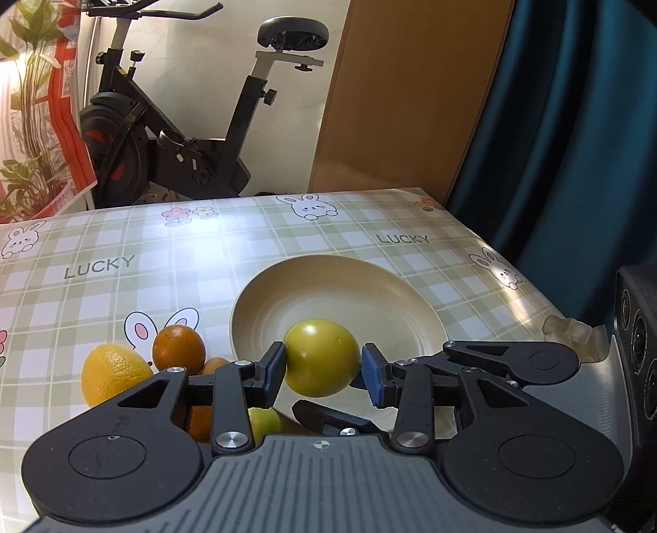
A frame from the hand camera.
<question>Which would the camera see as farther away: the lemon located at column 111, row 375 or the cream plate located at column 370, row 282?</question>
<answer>The cream plate.</answer>
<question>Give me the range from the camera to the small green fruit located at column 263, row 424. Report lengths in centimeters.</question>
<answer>16.6 cm.</answer>
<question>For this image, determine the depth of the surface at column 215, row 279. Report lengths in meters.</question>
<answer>0.307 m.</answer>
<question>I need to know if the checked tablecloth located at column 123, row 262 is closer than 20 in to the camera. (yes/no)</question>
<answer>Yes.</answer>
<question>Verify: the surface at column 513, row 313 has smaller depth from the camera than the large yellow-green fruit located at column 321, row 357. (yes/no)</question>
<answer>No.</answer>
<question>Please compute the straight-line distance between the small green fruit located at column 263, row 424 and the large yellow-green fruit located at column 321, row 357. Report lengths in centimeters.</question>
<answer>6.7 cm.</answer>
